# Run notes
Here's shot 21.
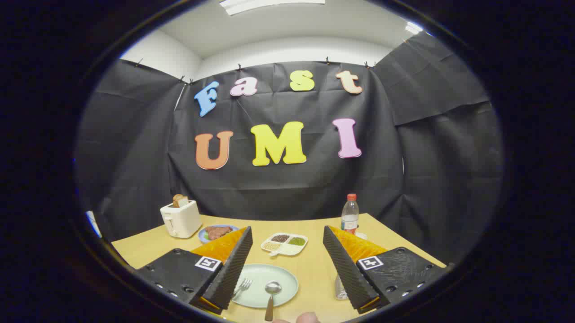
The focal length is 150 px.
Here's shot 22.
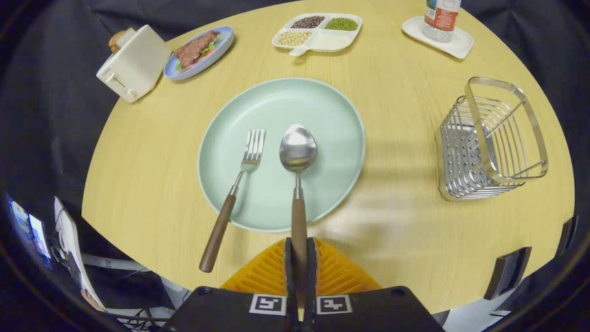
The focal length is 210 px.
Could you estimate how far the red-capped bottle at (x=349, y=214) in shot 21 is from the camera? 17.3 inches.
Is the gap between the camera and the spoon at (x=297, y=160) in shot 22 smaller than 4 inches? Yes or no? No.
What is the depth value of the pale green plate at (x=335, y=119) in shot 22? 9.3 inches.
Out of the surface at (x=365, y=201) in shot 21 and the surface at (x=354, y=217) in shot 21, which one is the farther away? The surface at (x=365, y=201) in shot 21.
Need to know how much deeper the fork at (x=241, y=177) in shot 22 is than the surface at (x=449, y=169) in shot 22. 3.5 inches.
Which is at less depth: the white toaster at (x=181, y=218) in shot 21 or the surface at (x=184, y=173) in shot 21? The white toaster at (x=181, y=218) in shot 21.
